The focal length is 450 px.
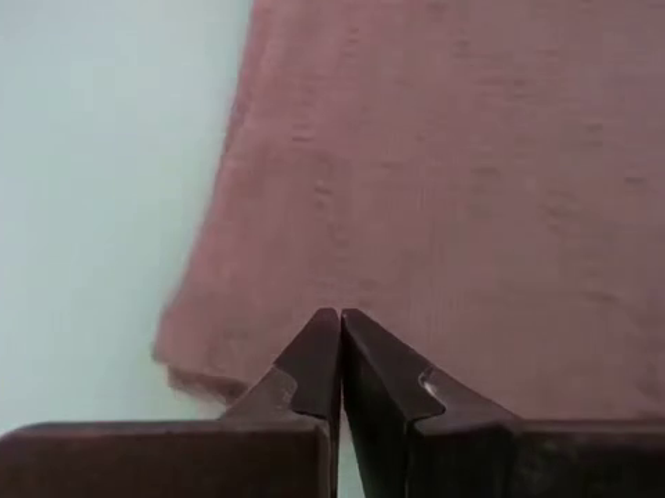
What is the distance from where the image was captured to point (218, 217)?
0.170 meters

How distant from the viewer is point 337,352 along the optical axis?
8.2 cm

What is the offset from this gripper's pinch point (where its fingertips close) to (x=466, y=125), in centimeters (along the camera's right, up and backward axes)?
(4.8, 6.6, -6.2)

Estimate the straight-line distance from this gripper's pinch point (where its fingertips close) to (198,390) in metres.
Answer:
0.070

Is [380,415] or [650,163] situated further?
[650,163]

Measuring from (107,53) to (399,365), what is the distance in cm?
24.4

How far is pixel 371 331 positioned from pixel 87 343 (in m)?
0.129

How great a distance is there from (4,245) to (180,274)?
0.096 meters

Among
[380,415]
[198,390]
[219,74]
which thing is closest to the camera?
[380,415]

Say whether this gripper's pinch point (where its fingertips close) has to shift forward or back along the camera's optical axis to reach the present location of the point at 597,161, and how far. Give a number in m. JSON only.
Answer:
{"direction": "forward", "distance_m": 0.049}

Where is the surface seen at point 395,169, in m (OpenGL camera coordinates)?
(0.023, 0.029, -0.167)

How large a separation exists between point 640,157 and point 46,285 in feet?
0.756

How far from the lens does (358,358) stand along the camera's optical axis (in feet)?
0.274

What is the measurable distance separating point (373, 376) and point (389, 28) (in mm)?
163

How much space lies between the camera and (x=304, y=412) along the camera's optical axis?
0.196 ft

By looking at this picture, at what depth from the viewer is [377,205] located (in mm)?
162

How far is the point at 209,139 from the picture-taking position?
19.5 cm

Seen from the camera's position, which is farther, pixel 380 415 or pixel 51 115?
pixel 51 115

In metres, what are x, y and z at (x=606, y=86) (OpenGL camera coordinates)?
(0.098, 0.058, -0.168)

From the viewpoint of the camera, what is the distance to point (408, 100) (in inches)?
7.02

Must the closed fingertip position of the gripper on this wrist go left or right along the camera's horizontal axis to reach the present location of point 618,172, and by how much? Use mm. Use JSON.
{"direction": "right", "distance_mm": 93}

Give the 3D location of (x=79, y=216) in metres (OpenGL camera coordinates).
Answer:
(-0.115, 0.015, -0.194)

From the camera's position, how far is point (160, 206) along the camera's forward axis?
0.186 m

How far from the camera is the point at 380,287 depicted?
0.151m

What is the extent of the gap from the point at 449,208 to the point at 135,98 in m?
0.163

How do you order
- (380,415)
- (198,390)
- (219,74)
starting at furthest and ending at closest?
1. (219,74)
2. (198,390)
3. (380,415)
